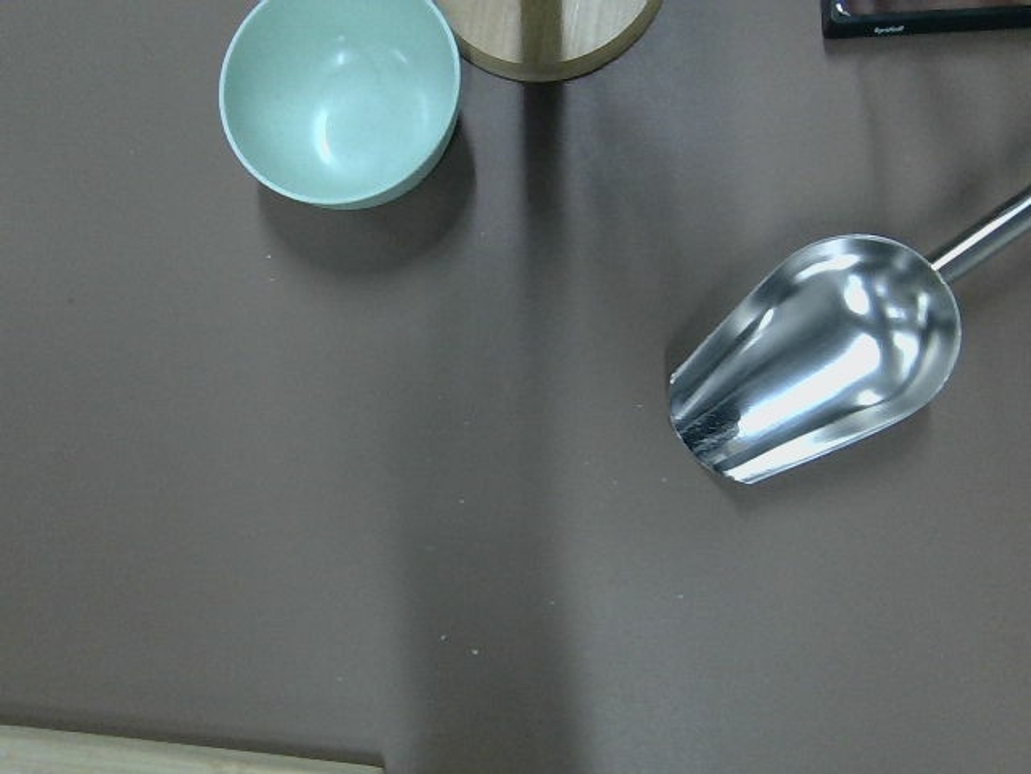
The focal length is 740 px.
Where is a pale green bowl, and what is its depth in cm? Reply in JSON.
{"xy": [339, 89], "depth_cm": 45.5}
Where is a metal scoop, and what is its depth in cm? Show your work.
Pixel: (843, 342)
Edges: (821, 242), (903, 417)
Size in pixels = √((903 − 821)² + (417 − 242)²) = 193 px
Real size ≈ 9.9 cm
Distance = focal length × real size / size in pixels = 740 × 9.9 / 193 = 38.0 cm
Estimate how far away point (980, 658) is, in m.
0.392
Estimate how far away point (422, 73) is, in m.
0.442
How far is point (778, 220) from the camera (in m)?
0.427
